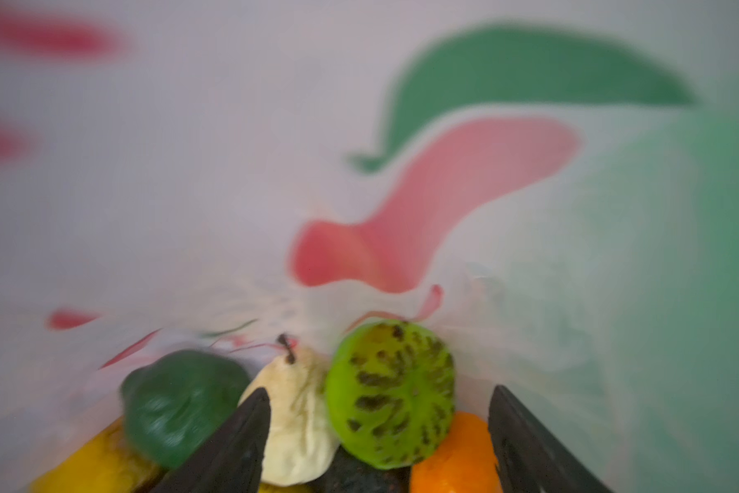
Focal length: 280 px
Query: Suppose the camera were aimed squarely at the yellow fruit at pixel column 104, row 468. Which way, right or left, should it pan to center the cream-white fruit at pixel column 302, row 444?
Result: Right
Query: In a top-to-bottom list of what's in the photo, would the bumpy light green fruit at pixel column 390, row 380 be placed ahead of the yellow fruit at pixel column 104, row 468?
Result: Yes
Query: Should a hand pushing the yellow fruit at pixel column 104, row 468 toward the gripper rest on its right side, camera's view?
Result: No
